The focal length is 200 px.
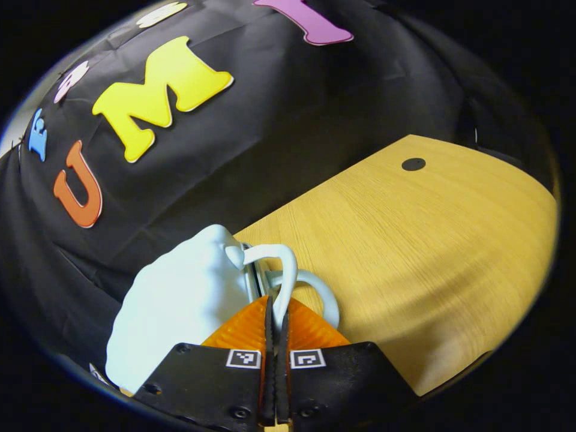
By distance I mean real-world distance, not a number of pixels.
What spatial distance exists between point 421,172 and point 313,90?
0.953 feet

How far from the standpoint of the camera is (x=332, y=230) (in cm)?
31.9

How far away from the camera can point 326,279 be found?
0.245m

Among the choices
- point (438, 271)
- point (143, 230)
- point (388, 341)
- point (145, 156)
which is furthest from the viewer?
point (143, 230)

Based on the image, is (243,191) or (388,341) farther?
(243,191)

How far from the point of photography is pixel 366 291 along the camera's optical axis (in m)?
0.199

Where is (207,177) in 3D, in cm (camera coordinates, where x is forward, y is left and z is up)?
(39.3, 17.9, 9.8)

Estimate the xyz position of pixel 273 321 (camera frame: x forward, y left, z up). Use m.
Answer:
(0.103, 0.008, -0.076)

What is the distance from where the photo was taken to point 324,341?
7.7 centimetres

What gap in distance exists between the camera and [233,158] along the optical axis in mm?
381

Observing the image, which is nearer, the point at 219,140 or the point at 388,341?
the point at 388,341

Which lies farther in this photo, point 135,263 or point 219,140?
point 135,263

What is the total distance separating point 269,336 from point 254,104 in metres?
0.416

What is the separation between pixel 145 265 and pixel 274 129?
0.618 metres

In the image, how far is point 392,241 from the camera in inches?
9.15

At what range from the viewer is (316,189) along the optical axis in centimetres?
44.8

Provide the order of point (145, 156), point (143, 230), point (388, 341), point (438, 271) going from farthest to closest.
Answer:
point (143, 230)
point (145, 156)
point (438, 271)
point (388, 341)

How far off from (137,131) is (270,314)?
1.619 ft

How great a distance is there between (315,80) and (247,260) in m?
0.416

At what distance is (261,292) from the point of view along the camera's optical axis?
155 mm

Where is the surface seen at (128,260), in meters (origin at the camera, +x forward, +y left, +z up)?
(0.468, 0.550, -0.172)

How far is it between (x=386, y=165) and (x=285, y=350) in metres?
0.420

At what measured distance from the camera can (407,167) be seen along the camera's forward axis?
325mm
